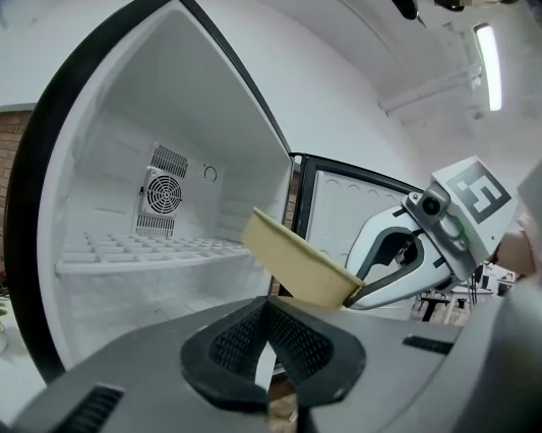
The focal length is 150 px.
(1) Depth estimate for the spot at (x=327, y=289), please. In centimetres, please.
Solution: Its depth is about 12.4 cm.
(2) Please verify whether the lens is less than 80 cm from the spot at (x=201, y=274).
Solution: yep
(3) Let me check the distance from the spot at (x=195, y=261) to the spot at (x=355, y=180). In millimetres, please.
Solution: It comes to 406 mm.
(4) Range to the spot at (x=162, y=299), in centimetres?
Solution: Maybe 29.0 cm.
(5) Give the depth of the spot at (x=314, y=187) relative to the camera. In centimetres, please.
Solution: Maybe 36.7 cm.
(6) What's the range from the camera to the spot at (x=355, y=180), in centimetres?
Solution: Estimated at 37.6 cm.
